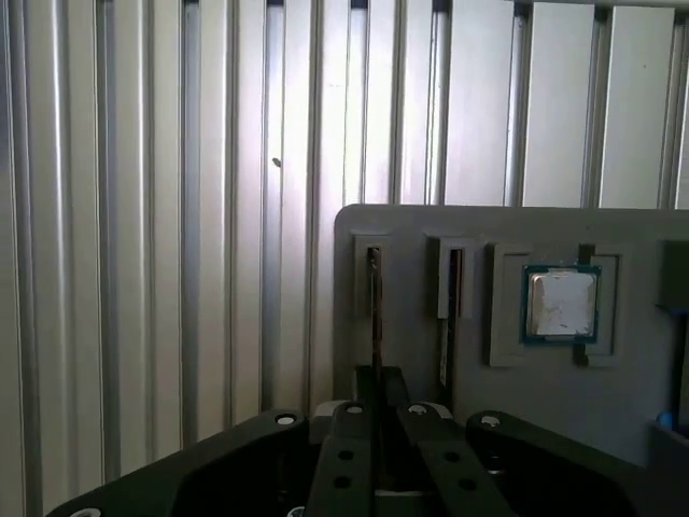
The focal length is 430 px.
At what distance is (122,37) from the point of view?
0.648ft

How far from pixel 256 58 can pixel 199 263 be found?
0.101 metres

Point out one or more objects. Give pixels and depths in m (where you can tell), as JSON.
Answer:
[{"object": "thin dark ram stick", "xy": [374, 311]}, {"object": "grey slotted tray", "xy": [431, 232], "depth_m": 0.198}]

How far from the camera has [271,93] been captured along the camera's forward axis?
202mm

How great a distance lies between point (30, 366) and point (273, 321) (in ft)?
0.407

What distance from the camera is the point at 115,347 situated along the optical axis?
210 millimetres

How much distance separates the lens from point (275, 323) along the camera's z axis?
0.212 meters

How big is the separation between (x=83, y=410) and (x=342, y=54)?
21.8cm

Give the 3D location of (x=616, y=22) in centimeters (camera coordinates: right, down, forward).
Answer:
(13.0, -11.6, 20.3)

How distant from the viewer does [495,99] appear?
8.04 inches

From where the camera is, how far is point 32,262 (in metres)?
0.206

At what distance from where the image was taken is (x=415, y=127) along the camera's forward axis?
20.4 centimetres

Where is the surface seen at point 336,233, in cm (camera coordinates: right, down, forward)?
(-0.4, -1.4, 20.0)

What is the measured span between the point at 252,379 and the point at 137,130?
133 mm

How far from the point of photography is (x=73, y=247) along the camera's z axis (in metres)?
0.205

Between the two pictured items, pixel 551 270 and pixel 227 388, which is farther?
pixel 227 388
